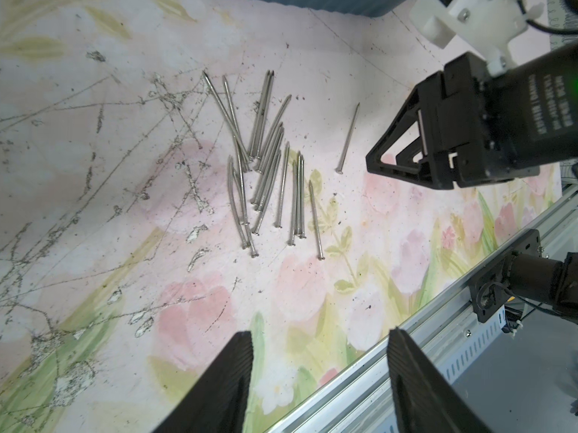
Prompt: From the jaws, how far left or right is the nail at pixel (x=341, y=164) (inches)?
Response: 0.9 inches to the right

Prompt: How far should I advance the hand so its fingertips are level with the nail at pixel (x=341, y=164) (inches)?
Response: Approx. 7.4 inches

